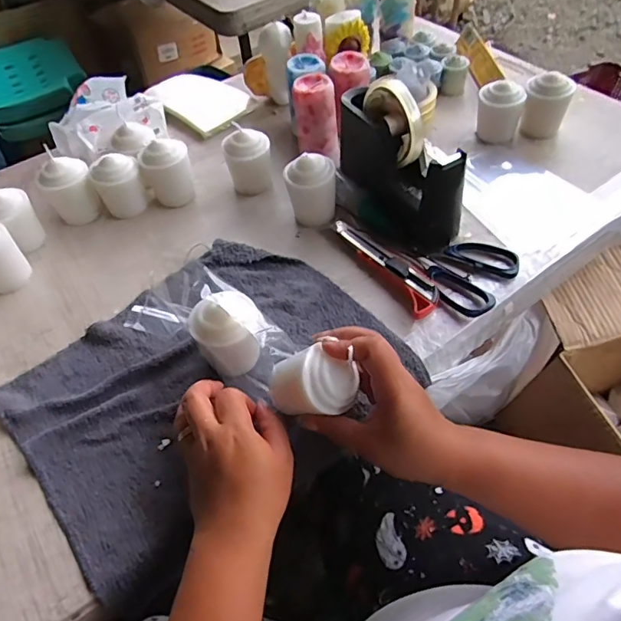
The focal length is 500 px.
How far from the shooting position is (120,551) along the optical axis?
1.215ft

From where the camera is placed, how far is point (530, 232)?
0.544 meters

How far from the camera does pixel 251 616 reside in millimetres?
322

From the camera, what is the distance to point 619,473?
34.0cm

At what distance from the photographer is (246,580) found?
0.326m

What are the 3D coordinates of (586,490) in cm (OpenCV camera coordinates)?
(19.2, 12.5, 34.1)

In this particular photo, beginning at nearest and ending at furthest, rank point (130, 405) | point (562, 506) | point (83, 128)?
1. point (562, 506)
2. point (130, 405)
3. point (83, 128)

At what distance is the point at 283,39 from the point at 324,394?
0.552 meters

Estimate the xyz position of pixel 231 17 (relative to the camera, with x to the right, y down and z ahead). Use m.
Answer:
(-0.158, -0.591, 1.021)

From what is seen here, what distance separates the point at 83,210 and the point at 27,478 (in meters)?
0.327

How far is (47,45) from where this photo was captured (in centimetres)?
158.4

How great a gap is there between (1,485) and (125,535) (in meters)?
0.124

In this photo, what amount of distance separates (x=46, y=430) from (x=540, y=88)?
66.3 centimetres

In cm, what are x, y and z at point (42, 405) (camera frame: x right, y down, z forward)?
(-23.9, 8.5, 45.1)

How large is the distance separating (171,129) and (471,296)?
1.579 ft

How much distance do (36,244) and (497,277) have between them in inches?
20.37

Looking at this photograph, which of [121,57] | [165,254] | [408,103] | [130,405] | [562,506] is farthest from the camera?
[121,57]

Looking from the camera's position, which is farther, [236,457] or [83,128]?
[83,128]

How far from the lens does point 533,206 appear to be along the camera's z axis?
583 mm

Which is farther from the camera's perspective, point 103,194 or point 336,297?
point 103,194

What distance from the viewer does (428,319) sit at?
48.1cm

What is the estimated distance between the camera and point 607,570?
0.245 meters

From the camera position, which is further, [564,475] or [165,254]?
[165,254]
